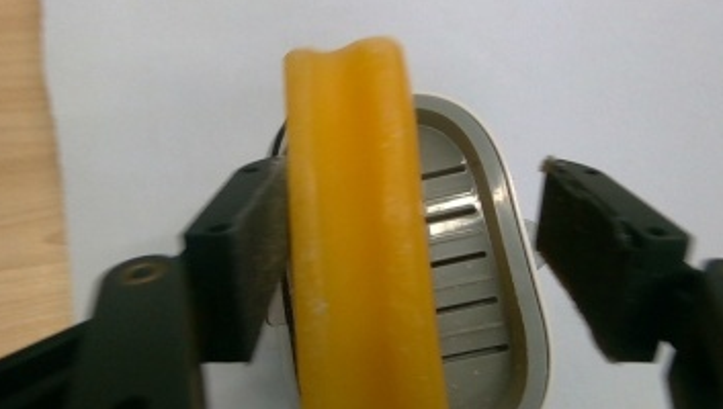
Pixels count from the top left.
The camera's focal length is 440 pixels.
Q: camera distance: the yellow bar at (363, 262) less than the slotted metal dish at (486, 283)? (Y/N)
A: Y.
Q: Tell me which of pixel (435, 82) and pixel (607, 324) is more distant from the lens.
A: Pixel (435, 82).
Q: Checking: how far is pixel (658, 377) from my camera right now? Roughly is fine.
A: Roughly 20cm.
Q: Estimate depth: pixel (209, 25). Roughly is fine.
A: Roughly 21cm.
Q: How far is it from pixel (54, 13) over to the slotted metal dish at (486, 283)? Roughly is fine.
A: Roughly 22cm.
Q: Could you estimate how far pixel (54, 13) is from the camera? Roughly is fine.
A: Roughly 20cm.
